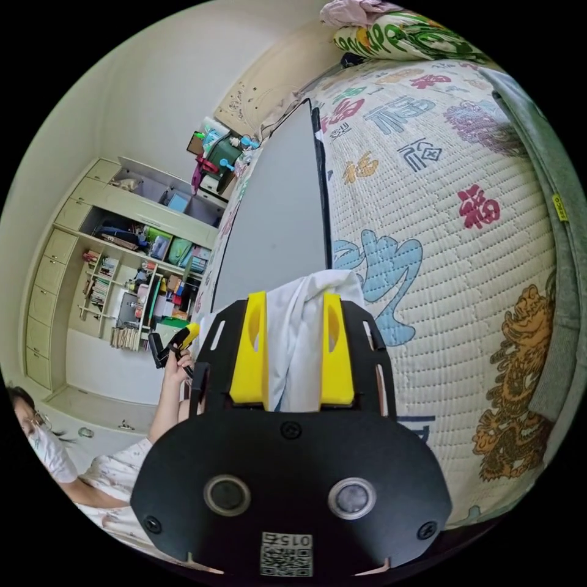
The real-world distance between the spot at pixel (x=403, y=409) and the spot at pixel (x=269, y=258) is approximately 39 centimeters.
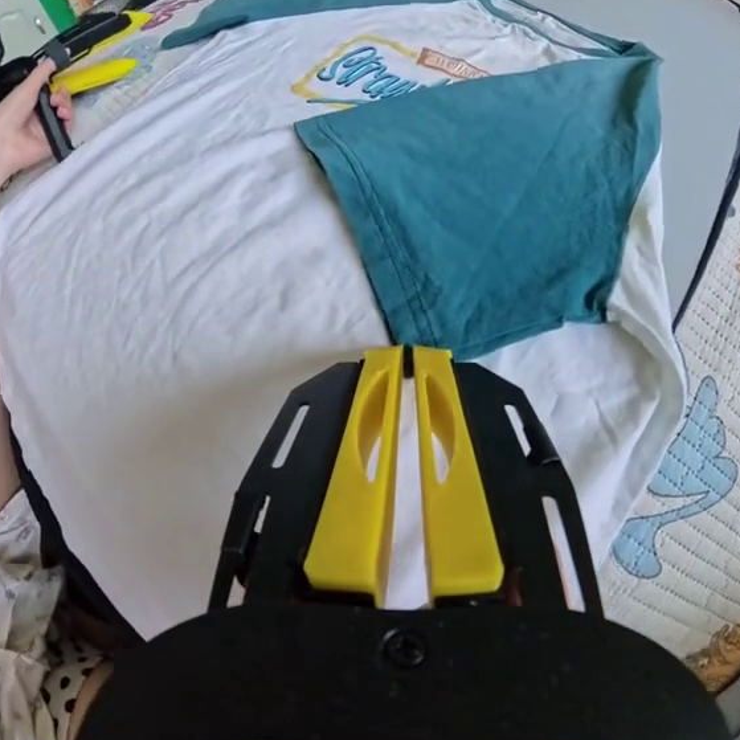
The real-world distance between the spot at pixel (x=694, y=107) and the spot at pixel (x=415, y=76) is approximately 38 centimeters.
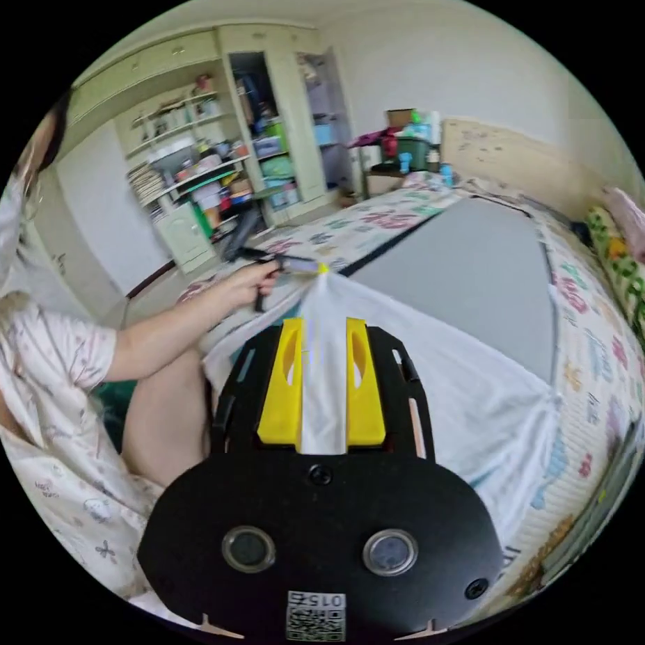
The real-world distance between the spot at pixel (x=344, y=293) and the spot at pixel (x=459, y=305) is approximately 30 centimeters.
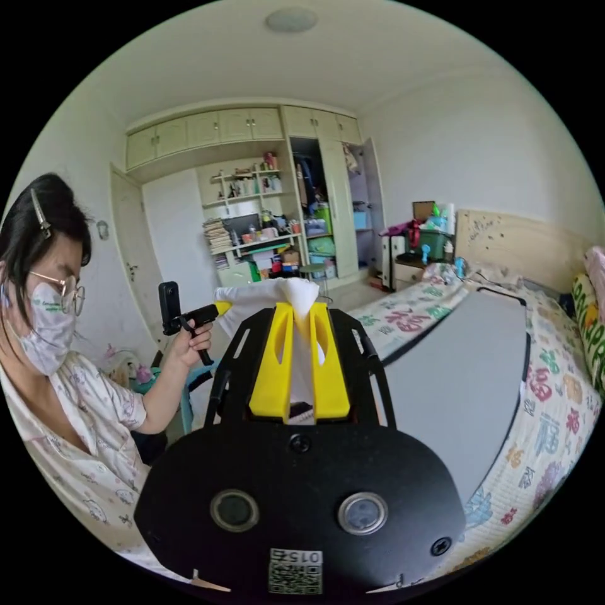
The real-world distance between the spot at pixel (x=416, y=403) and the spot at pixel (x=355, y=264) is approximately 343 centimeters.
